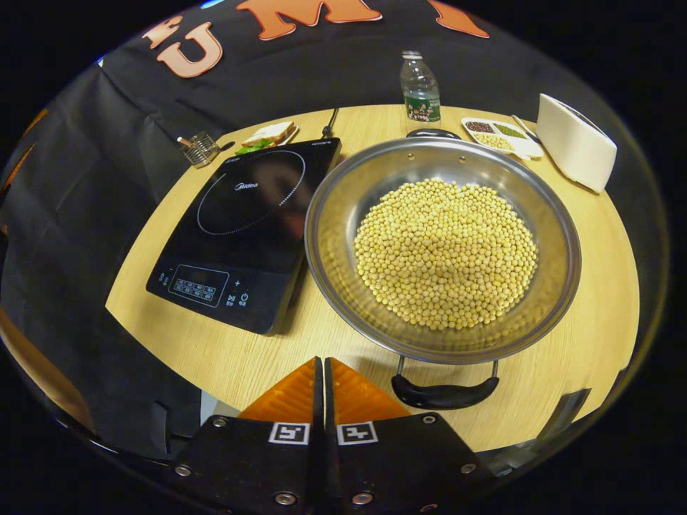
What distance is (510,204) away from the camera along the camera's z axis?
21.5 centimetres

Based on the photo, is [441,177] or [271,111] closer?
[441,177]

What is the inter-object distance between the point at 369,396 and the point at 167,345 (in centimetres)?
32.7

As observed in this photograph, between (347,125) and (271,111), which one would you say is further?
(271,111)

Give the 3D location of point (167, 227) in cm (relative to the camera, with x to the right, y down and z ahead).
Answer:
(-39.1, -8.1, 39.8)

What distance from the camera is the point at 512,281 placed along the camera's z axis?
18.2 centimetres

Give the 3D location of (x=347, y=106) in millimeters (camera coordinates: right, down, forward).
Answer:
(27, -527, 561)

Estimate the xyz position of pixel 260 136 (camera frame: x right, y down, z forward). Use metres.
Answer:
(-0.177, -0.309, 0.419)

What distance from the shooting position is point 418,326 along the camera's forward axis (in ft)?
0.611

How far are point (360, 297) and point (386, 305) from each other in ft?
0.088

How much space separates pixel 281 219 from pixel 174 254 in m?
0.177

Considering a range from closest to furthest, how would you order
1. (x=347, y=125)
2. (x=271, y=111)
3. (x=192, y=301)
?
(x=192, y=301) < (x=347, y=125) < (x=271, y=111)

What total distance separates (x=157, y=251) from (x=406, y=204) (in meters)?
0.476

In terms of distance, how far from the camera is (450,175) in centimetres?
24.9

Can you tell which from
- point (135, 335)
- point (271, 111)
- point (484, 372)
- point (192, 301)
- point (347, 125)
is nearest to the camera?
point (484, 372)

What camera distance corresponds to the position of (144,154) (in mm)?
548

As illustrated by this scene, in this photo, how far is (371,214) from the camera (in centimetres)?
26.0

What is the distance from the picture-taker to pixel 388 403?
0.272 ft

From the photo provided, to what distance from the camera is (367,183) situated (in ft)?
0.843

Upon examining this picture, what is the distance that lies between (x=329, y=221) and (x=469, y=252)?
149 millimetres

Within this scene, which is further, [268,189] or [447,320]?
[268,189]

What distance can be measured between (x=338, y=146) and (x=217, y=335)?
344 millimetres

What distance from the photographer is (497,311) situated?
0.173 m
